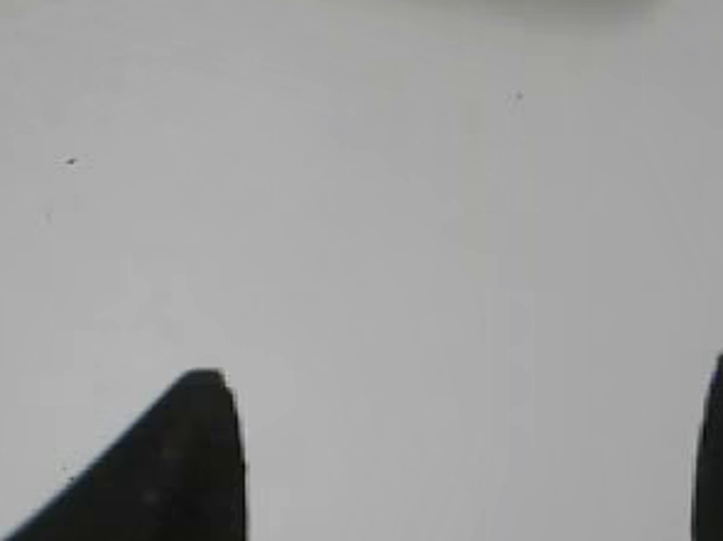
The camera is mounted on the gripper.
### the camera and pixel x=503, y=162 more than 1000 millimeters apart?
No.

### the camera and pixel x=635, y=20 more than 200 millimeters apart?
Yes.

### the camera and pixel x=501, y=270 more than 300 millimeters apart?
Yes.

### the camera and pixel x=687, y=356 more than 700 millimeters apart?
No.

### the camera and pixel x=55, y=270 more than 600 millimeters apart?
No.

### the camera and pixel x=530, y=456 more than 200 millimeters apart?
Yes.

